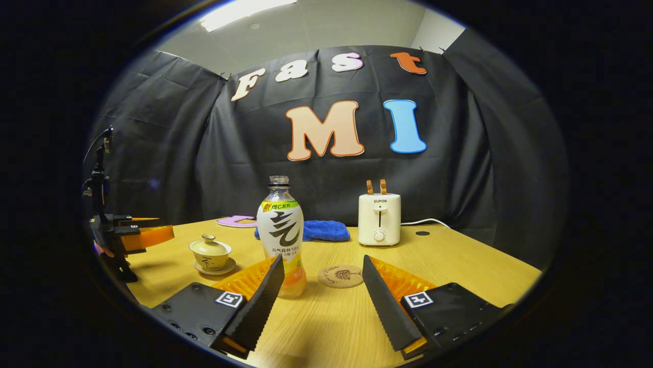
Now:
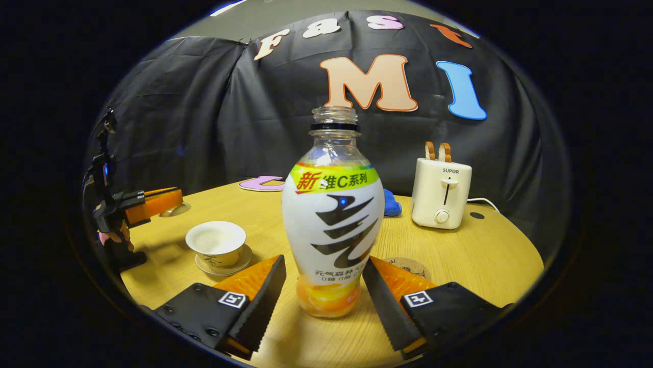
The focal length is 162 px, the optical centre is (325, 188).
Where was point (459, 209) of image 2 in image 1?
[394, 229]
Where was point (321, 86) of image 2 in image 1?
[286, 134]
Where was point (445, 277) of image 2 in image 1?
hidden
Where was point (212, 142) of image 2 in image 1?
[191, 179]
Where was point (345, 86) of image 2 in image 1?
[305, 135]
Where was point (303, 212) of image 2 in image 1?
[265, 221]
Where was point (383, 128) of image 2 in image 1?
[337, 171]
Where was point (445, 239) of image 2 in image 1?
[386, 253]
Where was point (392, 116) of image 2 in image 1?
[343, 160]
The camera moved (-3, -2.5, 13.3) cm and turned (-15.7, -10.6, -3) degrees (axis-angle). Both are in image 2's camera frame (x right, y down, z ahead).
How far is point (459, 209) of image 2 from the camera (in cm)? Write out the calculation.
In image 1: (394, 229)
Lens distortion: too large to triangulate
Depth by eye ≈ 28.0 cm
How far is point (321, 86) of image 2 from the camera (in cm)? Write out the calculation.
In image 1: (286, 134)
Lens distortion: too large to triangulate
Depth by eye ≈ 63.2 cm
